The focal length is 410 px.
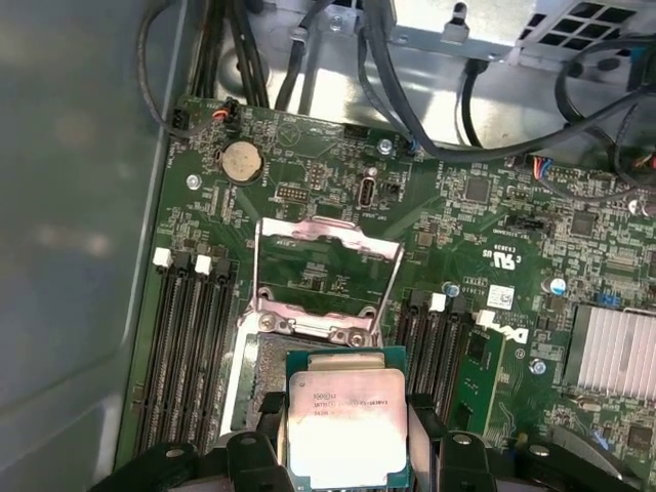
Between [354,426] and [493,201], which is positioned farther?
[493,201]

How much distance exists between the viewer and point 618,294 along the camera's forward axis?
21.2 cm

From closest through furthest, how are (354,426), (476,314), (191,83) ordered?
(354,426)
(476,314)
(191,83)

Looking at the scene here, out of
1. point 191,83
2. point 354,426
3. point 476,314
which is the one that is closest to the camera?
point 354,426

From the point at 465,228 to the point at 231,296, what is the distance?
127 mm

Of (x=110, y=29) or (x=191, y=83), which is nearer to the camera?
(x=110, y=29)

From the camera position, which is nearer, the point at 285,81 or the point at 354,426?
the point at 354,426

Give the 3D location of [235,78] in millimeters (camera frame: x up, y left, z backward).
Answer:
(96, 50, -226)

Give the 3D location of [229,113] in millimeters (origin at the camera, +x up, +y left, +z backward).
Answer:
(65, 46, -193)

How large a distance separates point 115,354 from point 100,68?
13.1cm

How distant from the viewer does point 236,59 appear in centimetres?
22.5

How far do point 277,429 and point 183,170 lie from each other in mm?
145

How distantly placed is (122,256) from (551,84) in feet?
0.80

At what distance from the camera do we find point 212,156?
209mm

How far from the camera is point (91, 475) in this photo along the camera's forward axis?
0.20 m

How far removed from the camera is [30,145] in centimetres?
12.1

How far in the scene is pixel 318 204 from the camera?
0.696 ft

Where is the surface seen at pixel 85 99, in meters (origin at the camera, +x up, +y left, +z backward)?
(0.054, 0.085, -0.143)

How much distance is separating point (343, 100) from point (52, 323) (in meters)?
0.17

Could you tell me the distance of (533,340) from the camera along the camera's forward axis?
21.3cm

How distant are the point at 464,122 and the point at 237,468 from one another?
195 millimetres

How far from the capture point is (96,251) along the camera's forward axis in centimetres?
16.8

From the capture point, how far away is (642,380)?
0.673ft
